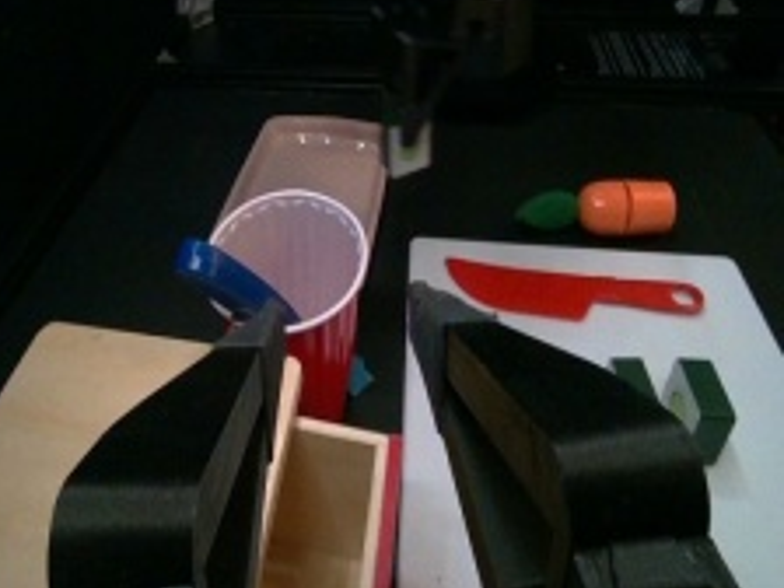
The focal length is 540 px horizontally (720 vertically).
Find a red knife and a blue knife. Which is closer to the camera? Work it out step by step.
Red knife: pixel (572, 292), depth ≈ 42.3 cm
Blue knife: pixel (229, 281), depth ≈ 24.4 cm
Compare the depths: 24.4 < 42.3
Closer to the camera: blue knife
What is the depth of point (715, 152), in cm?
53.5
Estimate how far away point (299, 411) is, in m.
0.31
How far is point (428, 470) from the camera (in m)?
0.33
